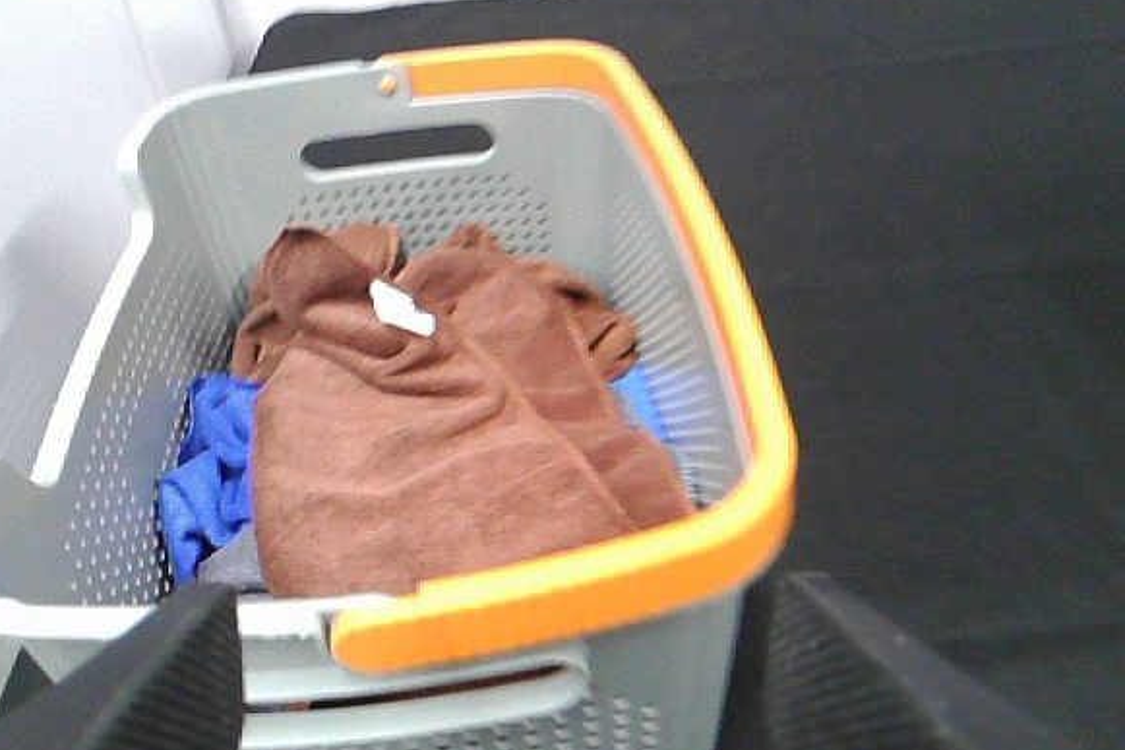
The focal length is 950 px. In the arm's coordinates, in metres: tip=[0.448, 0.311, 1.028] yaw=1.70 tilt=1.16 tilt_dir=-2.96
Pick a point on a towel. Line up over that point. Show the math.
Towel: pixel (448, 429)
Where the gripper would land: below the picture
Gap right in the picture ≈ -0.044 m
Gap up in the picture ≈ 0.255 m
Picture right, in the arm's axes = (cos(yaw), sin(yaw)) = (cos(1.70), sin(1.70)) = (-0.129, 0.992)
Picture up, in the arm's axes = (-sin(yaw), cos(yaw)) = (-0.992, -0.129)
Move = gap right × picture right + gap up × picture up = -0.044 × (-0.129, 0.992) + 0.255 × (-0.992, -0.129) = (-0.247, -0.077) m
New position = tip + move = (0.448, 0.311) + (-0.247, -0.077) = (0.201, 0.234) m
Length of the move = √((-0.247)² + (-0.077)²) = 0.259 m
Lined up before the move (within 0.02 m)? 0.259 ≥ 0.02, so no
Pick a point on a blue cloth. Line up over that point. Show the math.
Blue cloth: pixel (206, 468)
Where the gripper would land: below the picture
Gap right in the picture ≈ -0.163 m
Gap up in the picture ≈ 0.246 m
Picture right, in the arm's axes = (cos(yaw), sin(yaw)) = (cos(1.70), sin(1.70)) = (-0.129, 0.992)
Picture up, in the arm's axes = (-sin(yaw), cos(yaw)) = (-0.992, -0.129)
Move = gap right × picture right + gap up × picture up = -0.163 × (-0.129, 0.992) + 0.246 × (-0.992, -0.129) = (-0.223, -0.193) m
New position = tip + move = (0.448, 0.311) + (-0.223, -0.193) = (0.225, 0.118) m
Length of the move = √((-0.223)² + (-0.193)²) = 0.295 m
Lined up before the move (within 0.02 m)? 0.295 ≥ 0.02, so no
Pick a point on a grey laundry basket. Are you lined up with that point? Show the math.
Grey laundry basket: pixel (661, 245)
Where the gripper would land: below the picture
Gap right in the picture ≈ 0.062 m
Gap up in the picture ≈ 0.299 m
Picture right, in the arm's axes = (cos(yaw), sin(yaw)) = (cos(1.70), sin(1.70)) = (-0.129, 0.992)
Picture up, in the arm's axes = (-sin(yaw), cos(yaw)) = (-0.992, -0.129)
Move = gap right × picture right + gap up × picture up = 0.062 × (-0.129, 0.992) + 0.299 × (-0.992, -0.129) = (-0.305, 0.023) m
New position = tip + move = (0.448, 0.311) + (-0.305, 0.023) = (0.143, 0.334) m
Length of the move = √((-0.305)² + 0.023²) = 0.306 m
Lined up (within 0.02 m)? 0.306 ≥ 0.02, so no
